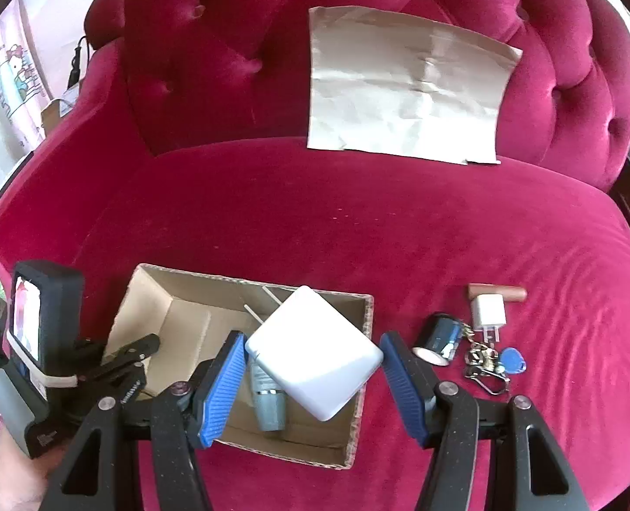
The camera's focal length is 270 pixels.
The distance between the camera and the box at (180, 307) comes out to 10 inches.
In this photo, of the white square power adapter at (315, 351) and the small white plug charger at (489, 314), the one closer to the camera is the white square power adapter.
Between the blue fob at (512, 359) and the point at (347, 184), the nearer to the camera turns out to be the blue fob at (512, 359).
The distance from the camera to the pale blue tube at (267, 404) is 7 inches.
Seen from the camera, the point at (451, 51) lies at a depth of 10 inches.
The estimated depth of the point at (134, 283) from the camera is 8 inches.
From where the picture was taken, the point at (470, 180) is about 13 inches away.
